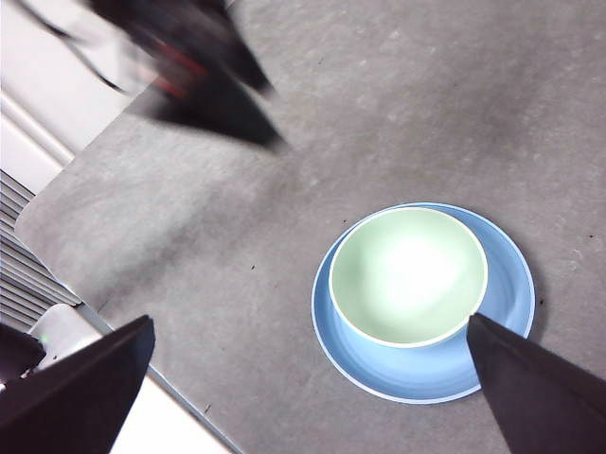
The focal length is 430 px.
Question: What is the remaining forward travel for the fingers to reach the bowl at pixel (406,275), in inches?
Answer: Along the tool axis, the bowl at pixel (406,275) sits beyond the tool tip by 10.9 in.

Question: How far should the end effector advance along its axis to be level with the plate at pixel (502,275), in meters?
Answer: Counting only the direction the gripper points, the plate at pixel (502,275) is ahead of the jaw tips by 0.246 m.

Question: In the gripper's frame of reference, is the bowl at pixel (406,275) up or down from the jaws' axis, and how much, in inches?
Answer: The up/down move of the end effector in its own frame that lines it up with the bowl at pixel (406,275) is 5.1 in down.

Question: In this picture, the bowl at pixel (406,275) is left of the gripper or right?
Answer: The lateral correction needed for the bowl at pixel (406,275) is to the right.

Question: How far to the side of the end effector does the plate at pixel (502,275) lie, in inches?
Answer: The lateral shift required before the jaws line up with the plate at pixel (502,275) is 6.9 in to the right.

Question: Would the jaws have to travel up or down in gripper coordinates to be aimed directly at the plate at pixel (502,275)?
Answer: In the end effector's frame, pointing straight at the plate at pixel (502,275) requires the gripper to move down.

